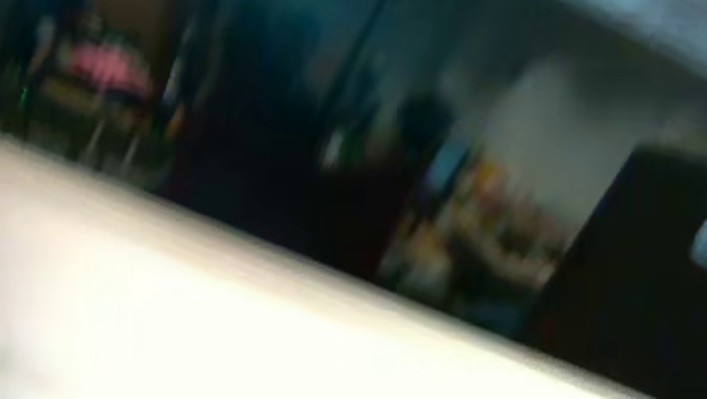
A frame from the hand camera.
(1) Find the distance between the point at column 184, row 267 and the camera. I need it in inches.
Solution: 30 in
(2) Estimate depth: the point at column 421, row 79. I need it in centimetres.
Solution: 79 cm
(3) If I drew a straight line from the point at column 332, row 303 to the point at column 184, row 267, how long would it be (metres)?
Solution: 0.19 m
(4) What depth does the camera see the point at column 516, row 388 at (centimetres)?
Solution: 87 cm
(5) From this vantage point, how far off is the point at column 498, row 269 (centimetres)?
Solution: 88 cm
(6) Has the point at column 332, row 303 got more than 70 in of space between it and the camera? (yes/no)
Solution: No
